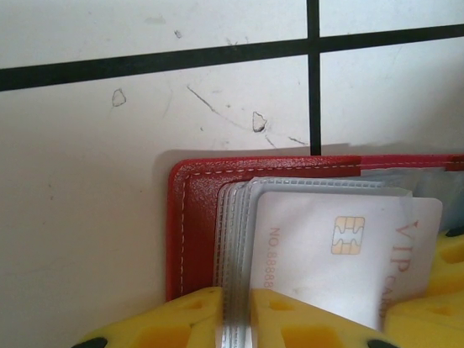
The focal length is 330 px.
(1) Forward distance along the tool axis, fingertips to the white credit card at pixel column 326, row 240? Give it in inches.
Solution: Something like 0.3 inches.
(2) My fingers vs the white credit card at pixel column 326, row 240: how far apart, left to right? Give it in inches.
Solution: Just about 1.0 inches right.
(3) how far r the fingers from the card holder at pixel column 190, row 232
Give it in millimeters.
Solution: Close to 26 millimeters.
